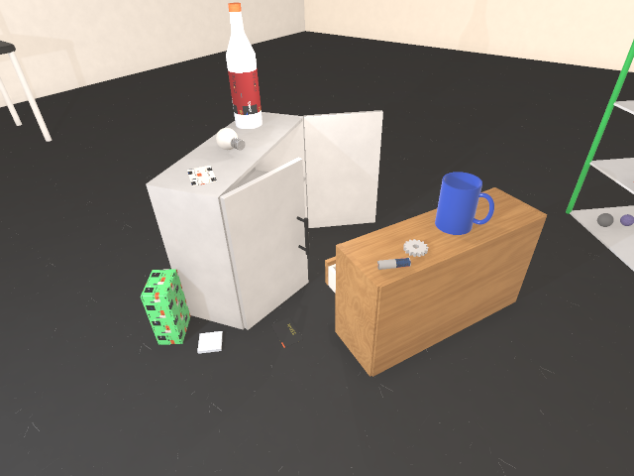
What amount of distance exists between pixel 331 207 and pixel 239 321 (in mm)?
530

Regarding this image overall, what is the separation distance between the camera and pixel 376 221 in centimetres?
147.6

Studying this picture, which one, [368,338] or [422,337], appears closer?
[368,338]

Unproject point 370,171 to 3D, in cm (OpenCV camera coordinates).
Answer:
(17.6, -21.8, 134.4)

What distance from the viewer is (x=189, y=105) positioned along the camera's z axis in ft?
8.378

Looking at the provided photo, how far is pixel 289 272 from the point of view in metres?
1.125

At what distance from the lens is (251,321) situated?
1.075 meters

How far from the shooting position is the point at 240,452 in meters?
0.825

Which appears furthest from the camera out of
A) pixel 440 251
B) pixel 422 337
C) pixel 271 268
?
pixel 271 268

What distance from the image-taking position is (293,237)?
3.539 feet

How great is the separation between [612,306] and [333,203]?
85.3cm

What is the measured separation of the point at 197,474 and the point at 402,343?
501 millimetres

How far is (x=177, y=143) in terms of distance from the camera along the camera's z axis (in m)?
2.085

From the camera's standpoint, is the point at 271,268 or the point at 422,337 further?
the point at 271,268

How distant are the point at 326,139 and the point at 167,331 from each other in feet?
2.321

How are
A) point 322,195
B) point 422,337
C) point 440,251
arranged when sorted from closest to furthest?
point 440,251 → point 422,337 → point 322,195

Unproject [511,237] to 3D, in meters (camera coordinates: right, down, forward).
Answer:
(0.446, -0.001, 0.944)

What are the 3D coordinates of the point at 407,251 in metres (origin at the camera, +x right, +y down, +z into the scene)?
(0.191, 0.028, 0.871)

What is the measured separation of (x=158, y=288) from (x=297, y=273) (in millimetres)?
371

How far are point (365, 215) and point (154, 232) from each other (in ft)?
2.445

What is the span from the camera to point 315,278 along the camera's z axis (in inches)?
48.81

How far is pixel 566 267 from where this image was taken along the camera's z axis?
125.3 centimetres
